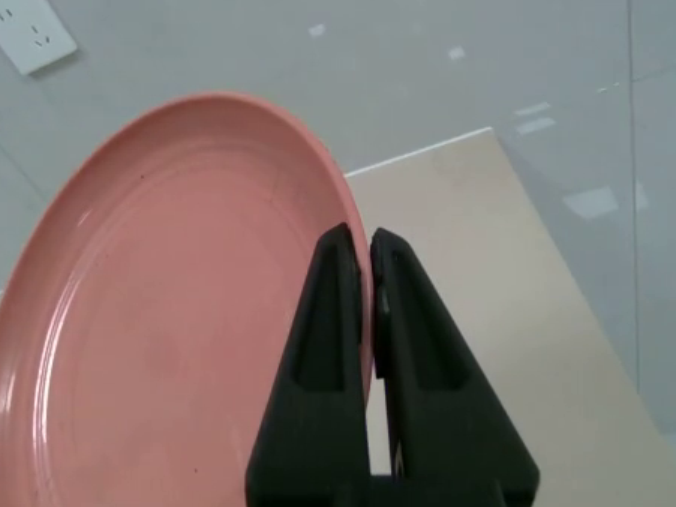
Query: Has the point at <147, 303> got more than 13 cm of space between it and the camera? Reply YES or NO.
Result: YES
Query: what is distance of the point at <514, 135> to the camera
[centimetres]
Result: 63.4 cm
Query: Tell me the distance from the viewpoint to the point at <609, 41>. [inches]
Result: 22.1 in
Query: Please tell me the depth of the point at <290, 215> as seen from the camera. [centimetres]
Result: 14.3 cm
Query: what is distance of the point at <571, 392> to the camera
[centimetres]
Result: 31.1 cm
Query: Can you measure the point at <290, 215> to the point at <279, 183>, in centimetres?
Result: 1.1 cm
